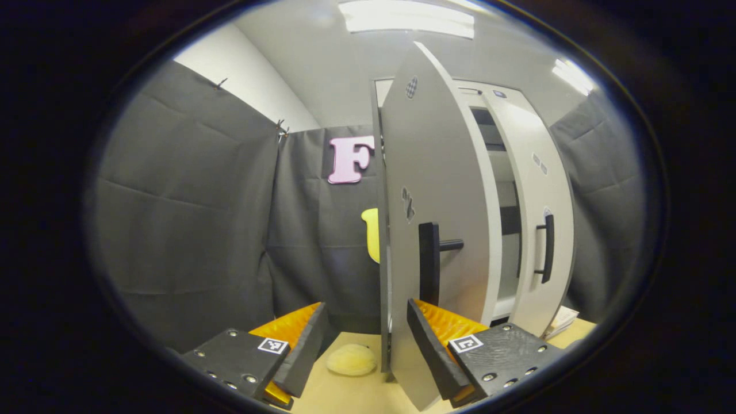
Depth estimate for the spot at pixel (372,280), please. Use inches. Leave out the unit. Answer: 34.4
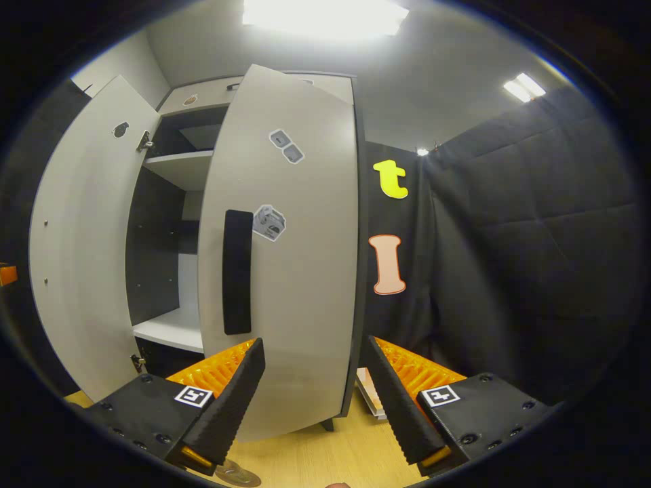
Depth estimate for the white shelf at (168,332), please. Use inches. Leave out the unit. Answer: 14.7
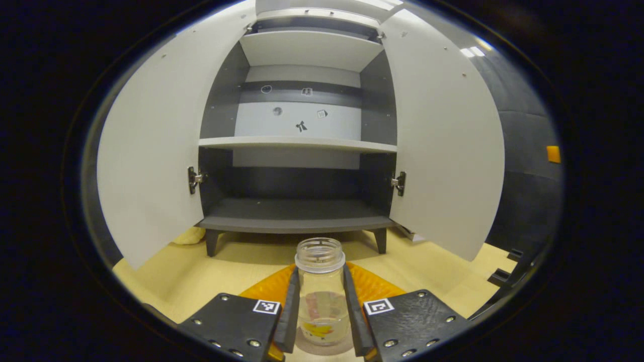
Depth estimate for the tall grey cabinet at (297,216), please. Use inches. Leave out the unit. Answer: 16.9
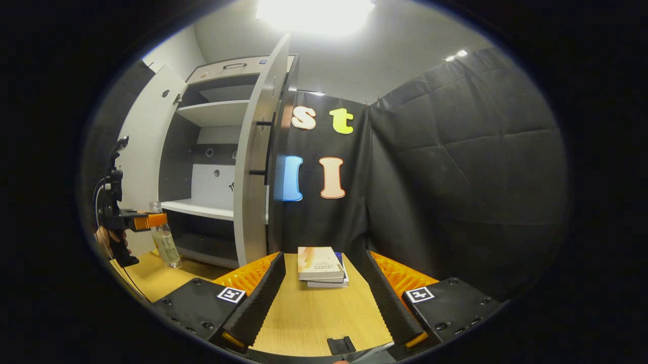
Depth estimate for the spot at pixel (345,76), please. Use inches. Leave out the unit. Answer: 50.6
